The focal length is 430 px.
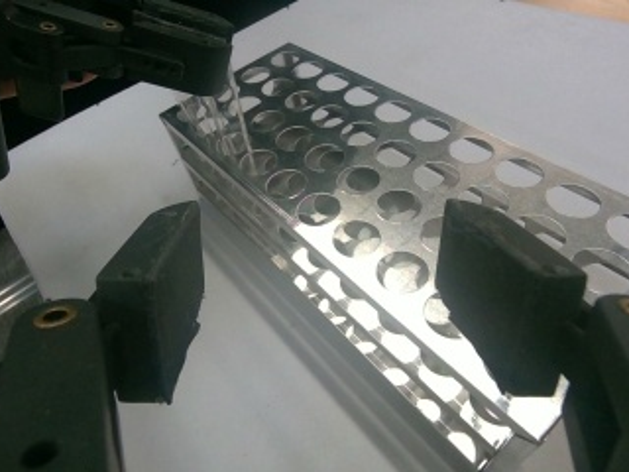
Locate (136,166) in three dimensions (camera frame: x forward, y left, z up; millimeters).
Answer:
(343, 147, 57)

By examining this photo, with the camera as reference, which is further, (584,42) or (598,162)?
(584,42)

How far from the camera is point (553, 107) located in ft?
1.054

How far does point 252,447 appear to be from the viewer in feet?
0.636

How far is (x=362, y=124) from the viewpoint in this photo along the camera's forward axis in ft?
0.708

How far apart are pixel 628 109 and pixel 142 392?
36.2cm

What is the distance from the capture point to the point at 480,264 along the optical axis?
87mm

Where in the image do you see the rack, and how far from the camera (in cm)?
(464,168), 18.7 cm

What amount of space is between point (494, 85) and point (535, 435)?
299mm

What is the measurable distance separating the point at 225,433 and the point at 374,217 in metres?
0.123

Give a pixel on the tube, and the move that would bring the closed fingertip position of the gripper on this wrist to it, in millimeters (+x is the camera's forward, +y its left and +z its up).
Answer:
[236,118], offset (113, 44, 69)

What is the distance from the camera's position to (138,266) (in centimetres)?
7.2

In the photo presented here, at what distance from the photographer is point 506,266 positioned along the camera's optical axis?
0.080 meters

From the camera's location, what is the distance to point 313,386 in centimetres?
20.9

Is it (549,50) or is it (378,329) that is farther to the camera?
(549,50)

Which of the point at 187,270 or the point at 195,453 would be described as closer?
the point at 187,270

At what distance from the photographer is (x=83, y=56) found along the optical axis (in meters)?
0.152

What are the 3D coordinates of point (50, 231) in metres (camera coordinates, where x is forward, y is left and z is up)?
(0.306, 0.197, 0.004)

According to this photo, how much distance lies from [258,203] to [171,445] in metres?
0.122
